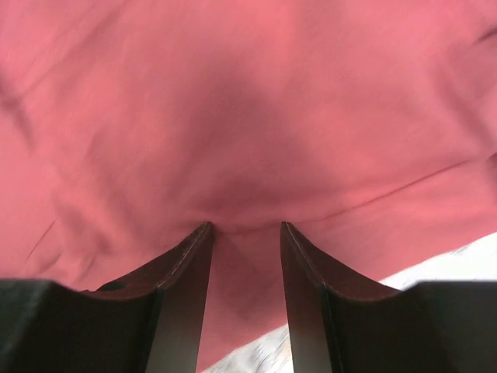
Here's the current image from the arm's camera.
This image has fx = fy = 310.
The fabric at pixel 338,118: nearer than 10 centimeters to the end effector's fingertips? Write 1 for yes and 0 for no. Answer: 1
